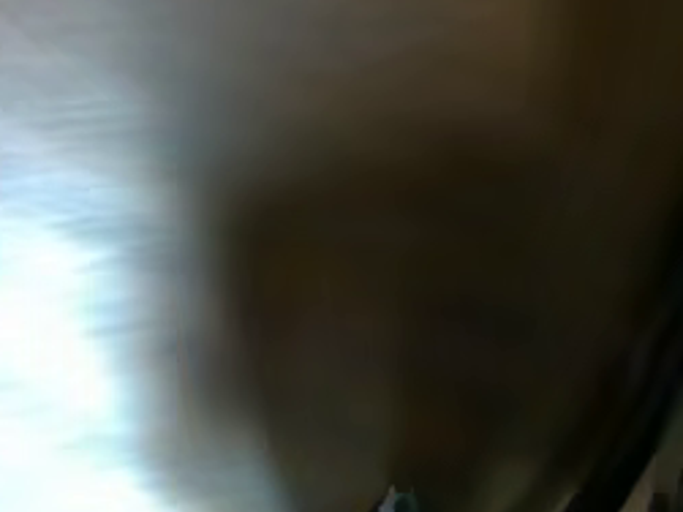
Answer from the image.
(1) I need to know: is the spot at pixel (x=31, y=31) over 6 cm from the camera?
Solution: yes
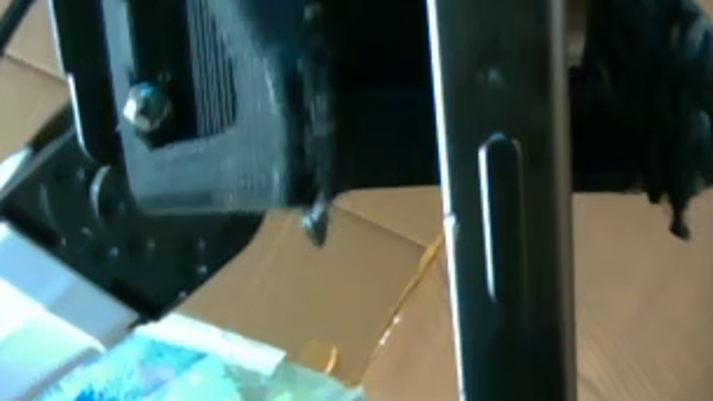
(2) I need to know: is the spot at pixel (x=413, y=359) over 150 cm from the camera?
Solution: no
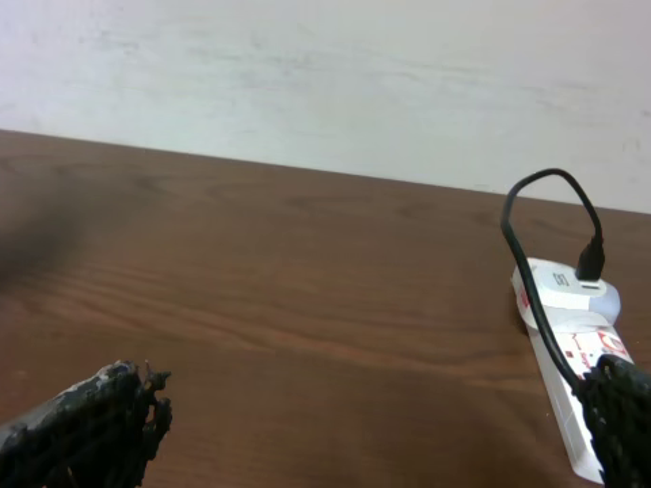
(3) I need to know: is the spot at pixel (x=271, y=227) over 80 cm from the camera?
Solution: no
